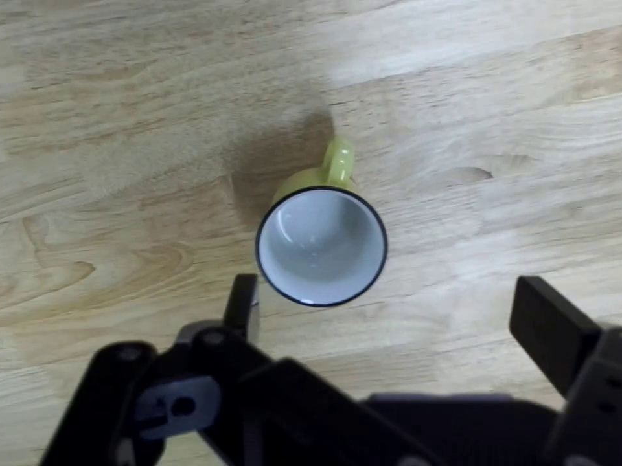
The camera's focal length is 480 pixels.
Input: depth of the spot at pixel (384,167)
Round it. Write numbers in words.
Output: Forty-one centimetres.
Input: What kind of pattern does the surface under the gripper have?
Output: Light wood grain
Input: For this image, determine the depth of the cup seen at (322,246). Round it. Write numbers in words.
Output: Forty-two centimetres.
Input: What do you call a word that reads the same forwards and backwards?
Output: A word that reads the same in both directions is called a palindrome.
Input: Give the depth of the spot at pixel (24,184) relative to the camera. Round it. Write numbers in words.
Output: Forty-one centimetres.
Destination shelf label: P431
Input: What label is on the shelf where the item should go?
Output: P431
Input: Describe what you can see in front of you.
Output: A yellow-green mug with a white inside and a dark rim sits on a light wooden surface, with its handle pointing toward the top of the view. The black fingers of my gripper are visible along the bottom, open on either side. Nothing appears to be inside the mug.
